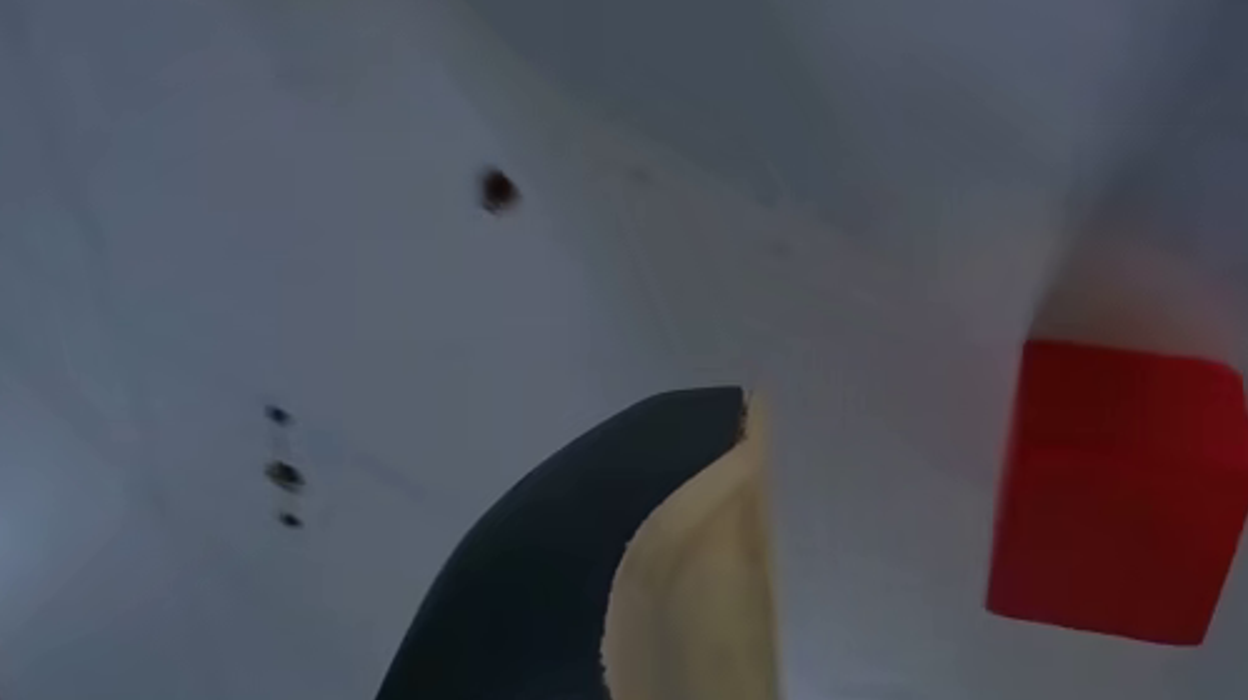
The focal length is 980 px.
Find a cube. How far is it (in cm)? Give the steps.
Pixel: (1131, 471)
Endpoints: (1003, 471), (1247, 512)
Span in the image = sqrt((1247 - 1003)^2 + (512 - 471)^2) = 247 px
Actual span: about 4.0 cm
Distance = focal length * actual span / span in the image = 980 * 4.0 / 247 = 15.9 cm
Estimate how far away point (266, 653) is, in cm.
33.3
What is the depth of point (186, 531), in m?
0.309
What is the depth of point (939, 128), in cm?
18.4
